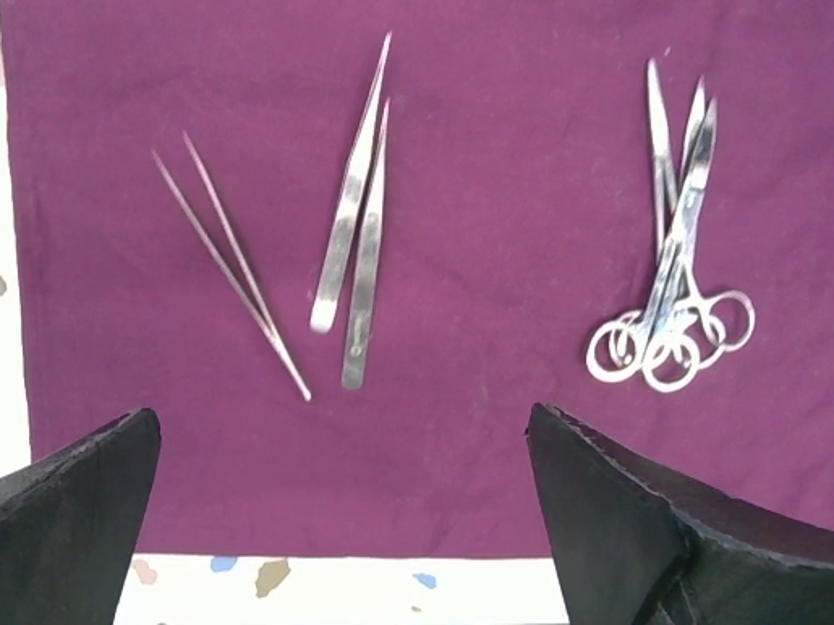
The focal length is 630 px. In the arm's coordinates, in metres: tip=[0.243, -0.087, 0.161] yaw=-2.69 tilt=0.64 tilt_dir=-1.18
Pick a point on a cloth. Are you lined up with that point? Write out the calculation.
Cloth: pixel (227, 29)
Going straight down, the gripper lands at: (342, 299)
Gap right in the image: about -0.048 m
Gap up in the image: about 0.116 m
Image right, in the arm's axes = (cos(yaw), sin(yaw)) = (cos(-2.69), sin(-2.69)) = (-0.900, -0.436)
Image up, in the arm's axes = (-sin(yaw), cos(yaw)) = (0.436, -0.900)
Move = gap right * image right + gap up * image up = -0.048 * (-0.900, -0.436) + 0.116 * (0.436, -0.900) = (0.094, -0.083) m
Goal = tip + move = (0.243, -0.087) + (0.094, -0.083) = (0.337, -0.170) m
Distance to move = sqrt(0.094^2 + (-0.083)^2) = 0.125 m
Lined up (within 0.02 m)? 0.125 >= 0.02, so no
